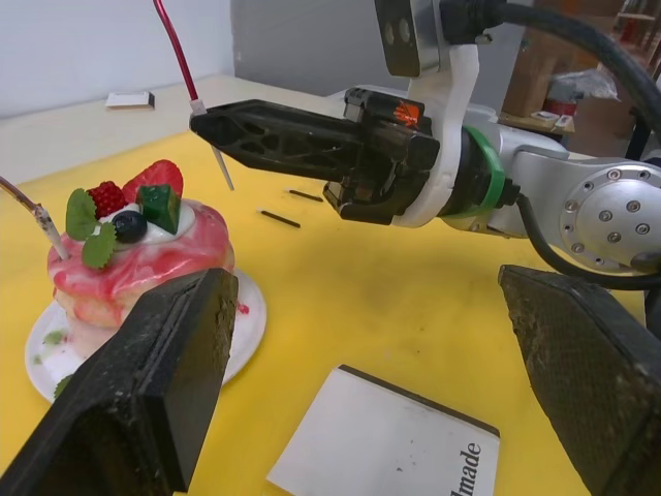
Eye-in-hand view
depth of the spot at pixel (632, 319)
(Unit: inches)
Estimated at 2.6 in.
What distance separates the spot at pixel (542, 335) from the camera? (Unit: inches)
The depth is 3.2 in.
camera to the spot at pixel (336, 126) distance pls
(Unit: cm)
The camera is 18.1 cm from the spot at pixel (336, 126).
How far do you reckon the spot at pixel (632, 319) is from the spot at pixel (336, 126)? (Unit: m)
Around 0.140 m.
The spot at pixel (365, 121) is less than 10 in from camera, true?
Yep
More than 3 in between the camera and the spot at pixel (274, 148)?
Yep
